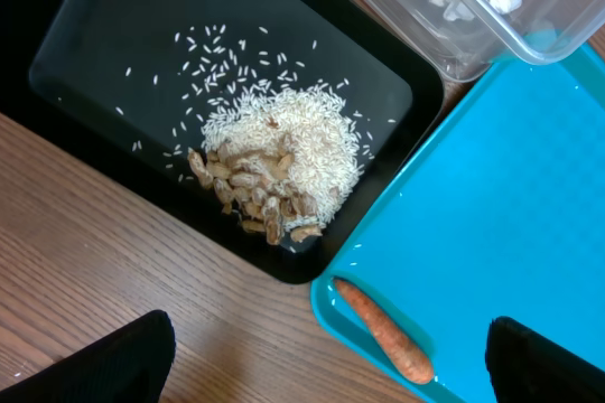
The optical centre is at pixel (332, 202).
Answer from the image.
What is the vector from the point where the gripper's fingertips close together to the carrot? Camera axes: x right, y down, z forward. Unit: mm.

(67, 99, 211)

